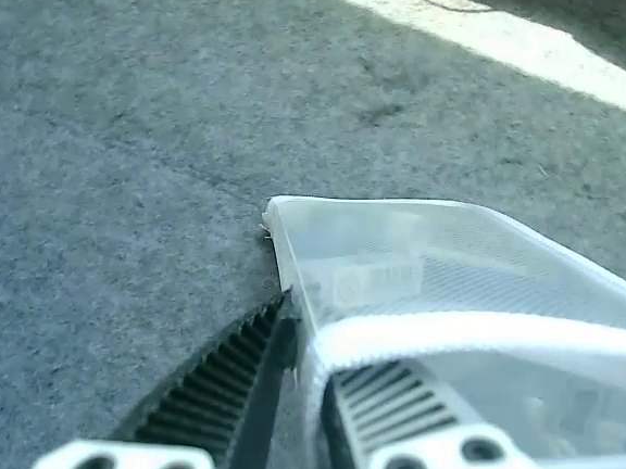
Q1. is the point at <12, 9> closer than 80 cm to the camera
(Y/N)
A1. Y

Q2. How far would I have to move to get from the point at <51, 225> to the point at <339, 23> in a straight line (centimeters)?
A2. 23.6

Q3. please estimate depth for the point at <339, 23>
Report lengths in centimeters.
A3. 35.3

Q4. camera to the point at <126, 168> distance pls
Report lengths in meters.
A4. 0.320

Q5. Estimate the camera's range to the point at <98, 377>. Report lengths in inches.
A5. 11.1

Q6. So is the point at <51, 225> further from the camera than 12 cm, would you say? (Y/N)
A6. Y

